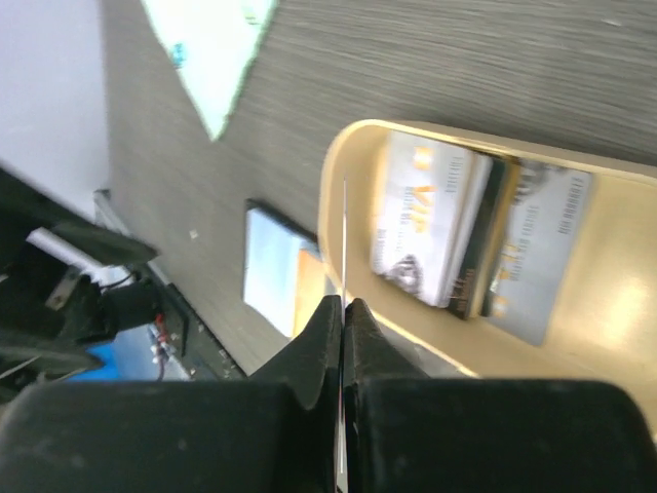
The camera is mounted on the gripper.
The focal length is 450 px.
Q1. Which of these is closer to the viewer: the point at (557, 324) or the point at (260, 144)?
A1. The point at (557, 324)

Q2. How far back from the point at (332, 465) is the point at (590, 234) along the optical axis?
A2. About 0.115 meters

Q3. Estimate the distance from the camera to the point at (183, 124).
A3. About 0.491 meters

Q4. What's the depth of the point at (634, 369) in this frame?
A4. About 0.174 meters

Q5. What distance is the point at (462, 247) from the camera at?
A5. About 0.220 meters

